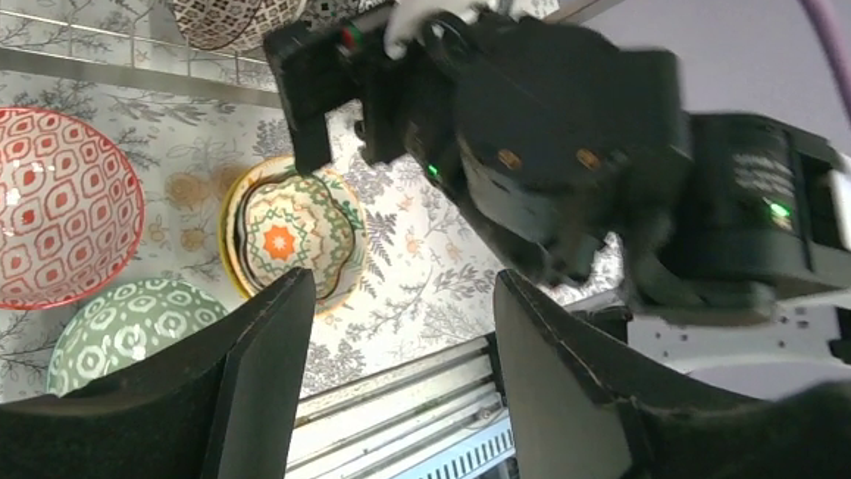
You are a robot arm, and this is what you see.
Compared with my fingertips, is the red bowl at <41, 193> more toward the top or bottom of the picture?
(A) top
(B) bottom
A
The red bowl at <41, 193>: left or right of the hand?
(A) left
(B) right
A
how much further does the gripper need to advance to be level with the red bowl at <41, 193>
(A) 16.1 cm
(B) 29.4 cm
A
